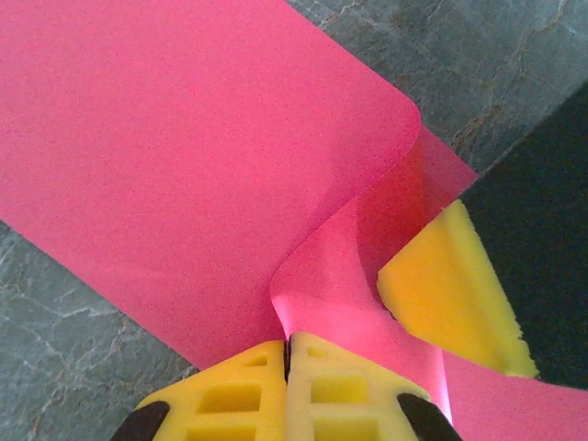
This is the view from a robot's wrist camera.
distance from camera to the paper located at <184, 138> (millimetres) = 97
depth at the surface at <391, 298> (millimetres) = 93
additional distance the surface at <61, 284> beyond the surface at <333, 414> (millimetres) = 28
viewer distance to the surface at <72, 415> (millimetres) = 84
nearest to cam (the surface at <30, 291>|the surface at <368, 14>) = surface at <30, 291>
